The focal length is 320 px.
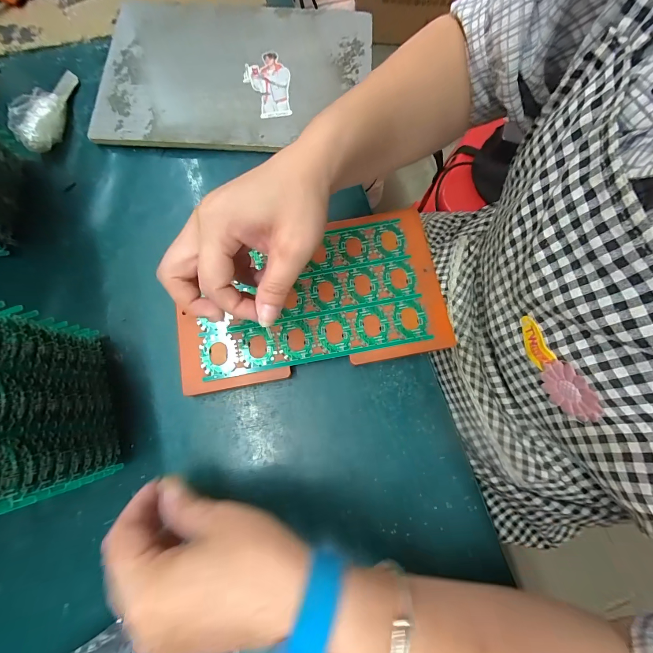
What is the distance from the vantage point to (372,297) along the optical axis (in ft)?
0.94

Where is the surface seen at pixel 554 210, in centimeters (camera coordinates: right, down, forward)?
(13.1, -6.7, 18.2)

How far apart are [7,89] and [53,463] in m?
0.43

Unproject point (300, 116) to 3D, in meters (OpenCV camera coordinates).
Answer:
(-0.028, -0.230, 0.346)

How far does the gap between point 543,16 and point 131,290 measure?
382mm

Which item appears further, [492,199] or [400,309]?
[492,199]

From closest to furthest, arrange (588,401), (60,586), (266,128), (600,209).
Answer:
1. (600,209)
2. (588,401)
3. (60,586)
4. (266,128)

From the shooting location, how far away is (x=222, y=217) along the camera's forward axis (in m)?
0.18

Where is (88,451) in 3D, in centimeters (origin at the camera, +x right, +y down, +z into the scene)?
(-17.2, 9.0, 22.8)

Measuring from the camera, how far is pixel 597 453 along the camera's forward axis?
187mm

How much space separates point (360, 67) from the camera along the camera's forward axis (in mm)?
359

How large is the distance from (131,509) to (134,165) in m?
0.33

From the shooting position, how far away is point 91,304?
0.981ft

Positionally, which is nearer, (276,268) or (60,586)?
(276,268)

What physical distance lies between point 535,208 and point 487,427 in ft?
0.65

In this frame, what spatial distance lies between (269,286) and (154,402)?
6.44 inches

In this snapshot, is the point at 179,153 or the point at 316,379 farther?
the point at 179,153

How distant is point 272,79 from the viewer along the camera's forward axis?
353 millimetres

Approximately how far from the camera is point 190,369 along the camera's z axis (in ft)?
0.90

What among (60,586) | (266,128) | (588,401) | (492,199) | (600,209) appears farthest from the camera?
(492,199)

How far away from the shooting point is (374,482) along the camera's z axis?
0.26 metres

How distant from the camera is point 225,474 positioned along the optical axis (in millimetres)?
262

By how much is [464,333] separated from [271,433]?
0.20 meters
